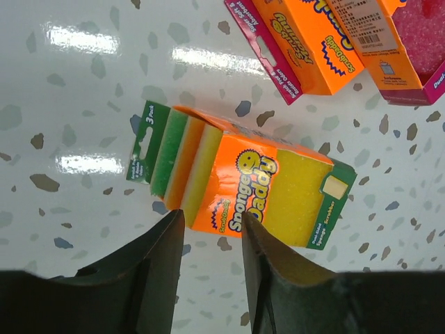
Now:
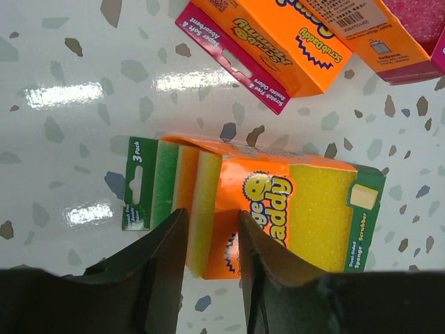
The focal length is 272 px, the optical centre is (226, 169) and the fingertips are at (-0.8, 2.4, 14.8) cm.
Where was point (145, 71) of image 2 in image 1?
[188, 36]
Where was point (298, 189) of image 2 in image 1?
[282, 171]
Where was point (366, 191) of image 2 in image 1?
[338, 183]
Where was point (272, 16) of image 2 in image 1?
[307, 19]
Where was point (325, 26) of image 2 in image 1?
[348, 39]
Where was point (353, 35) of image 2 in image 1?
[368, 53]
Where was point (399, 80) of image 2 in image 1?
[395, 101]
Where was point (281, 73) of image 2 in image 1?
[301, 69]
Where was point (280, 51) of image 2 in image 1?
[306, 50]
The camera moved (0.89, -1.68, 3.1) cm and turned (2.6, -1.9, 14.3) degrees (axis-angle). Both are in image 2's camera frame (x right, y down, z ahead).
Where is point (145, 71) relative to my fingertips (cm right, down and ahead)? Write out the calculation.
In image 1: (188, 36)
Lens distortion: small
With the camera's turn undone = (188, 36) rotated by (-2.6, 1.9, -14.3) degrees = (168, 64)
Shift in x = 168 − 145 = 23 px
Pixels from centre = 168 − 226 = -58 px
Depth = (focal length × move right − pixels from centre × move ahead) / shift = (272 × 0.89 − (-58) × 3.1) / 23 = (242.08 − (-179.8)) / 23 = 421.88 / 23 = 18.3 cm
Right of the camera = (x − centre x) × depth / focal length = (145 − 226) × 18.3 / 272 = -5.4 cm
Down from the camera = (y − centre y) × depth / focal length = (71 − 169) × 18.3 / 272 = -6.6 cm
From the fingertips = (right, down, depth) − fingertips = (-5.4, -6.6, 18.3) − (-0.8, 2.4, 14.8) = (-4.6, -9.0, 3.5) cm
If I closed now, would that point be between the fingertips? no
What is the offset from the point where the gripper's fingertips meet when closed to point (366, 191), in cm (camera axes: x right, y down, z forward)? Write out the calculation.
In image 1: (338, 183)
Lens distortion: small
With the camera's turn undone = (338, 183) rotated by (-2.6, 1.9, -14.3) degrees = (350, 166)
Shift in y = 166 − 191 = -25 px
Pixels from centre = 166 − 169 = -3 px
Depth = (focal length × move down − pixels from centre × move ahead) / shift = (272 × (-1.68) − (-3) × 3.1) / (-25) = (-456.96 − (-9.3)) / (-25) = -447.66 / (-25) = 17.9 cm
Right of the camera = (x − centre x) × depth / focal length = (366 − 226) × 17.9 / 272 = 9.2 cm
Down from the camera = (y − centre y) × depth / focal length = (191 − 169) × 17.9 / 272 = 1.4 cm
From the fingertips = (right, down, depth) − fingertips = (9.2, 1.4, 17.9) − (-0.8, 2.4, 14.8) = (10.0, -1.0, 3.1) cm
If I closed now, would that point be between the fingertips? no
